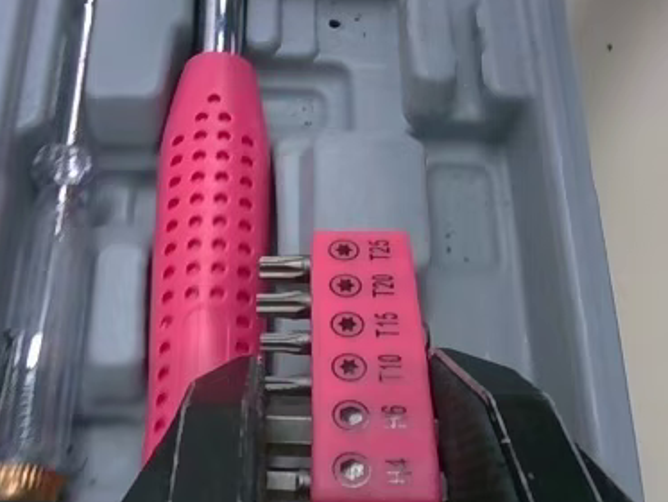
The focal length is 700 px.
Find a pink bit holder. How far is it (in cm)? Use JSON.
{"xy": [378, 330], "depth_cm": 10.1}
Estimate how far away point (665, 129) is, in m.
0.162
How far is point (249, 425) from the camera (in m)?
0.077
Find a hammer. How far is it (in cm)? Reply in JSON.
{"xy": [210, 216], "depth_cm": 12.8}
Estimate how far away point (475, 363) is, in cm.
9.1
